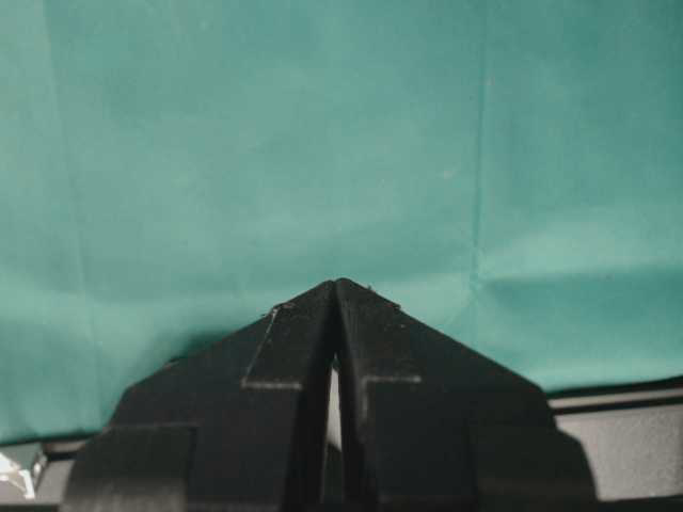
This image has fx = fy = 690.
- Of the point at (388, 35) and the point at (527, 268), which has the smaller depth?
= point at (388, 35)
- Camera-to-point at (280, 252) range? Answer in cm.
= 45.7
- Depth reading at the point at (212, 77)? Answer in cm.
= 41.3
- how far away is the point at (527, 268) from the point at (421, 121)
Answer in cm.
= 13.0
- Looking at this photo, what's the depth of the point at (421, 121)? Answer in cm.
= 43.4
